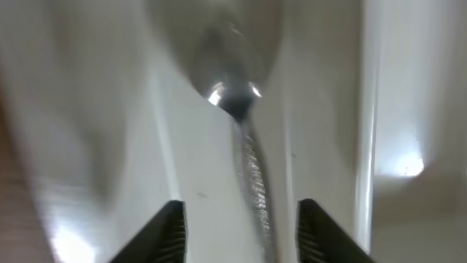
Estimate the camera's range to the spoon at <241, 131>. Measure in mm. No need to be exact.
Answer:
148
